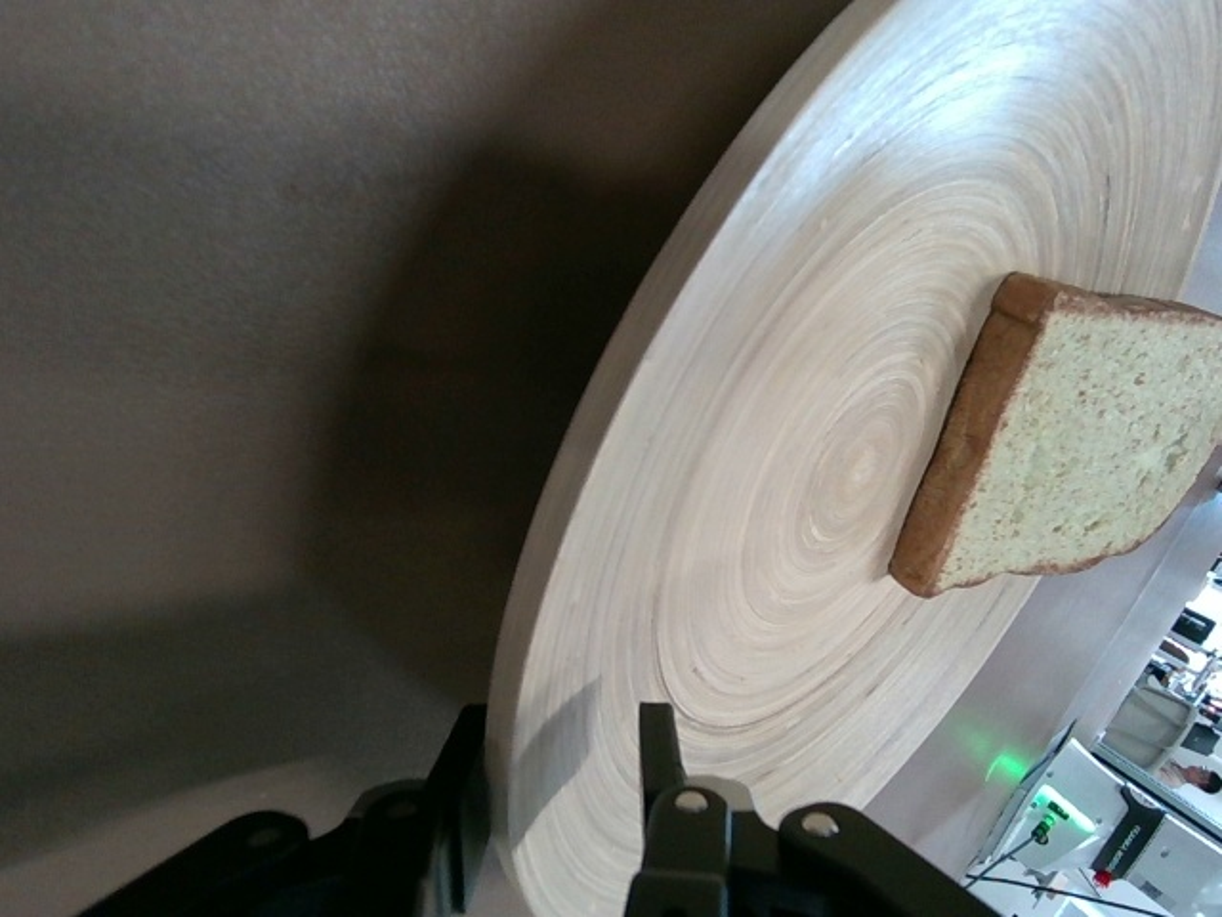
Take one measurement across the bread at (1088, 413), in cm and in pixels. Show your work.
True size ≈ 10.8 cm
Endpoints: (1025, 574), (1135, 297)
Size in the image = sqrt((1135 - 1025)^2 + (574 - 297)^2) = 298 px
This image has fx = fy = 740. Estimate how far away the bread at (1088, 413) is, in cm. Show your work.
Distance from the camera = focal length * true size / size in the image = 740 * 10.8 / 298 = 26.8 cm
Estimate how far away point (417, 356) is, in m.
0.128
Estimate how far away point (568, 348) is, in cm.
14.9
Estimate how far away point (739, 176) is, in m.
0.102
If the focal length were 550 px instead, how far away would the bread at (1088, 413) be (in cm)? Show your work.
Distance from the camera = focal length * true size / size in the image = 550 * 10.8 / 298 = 19.9 cm
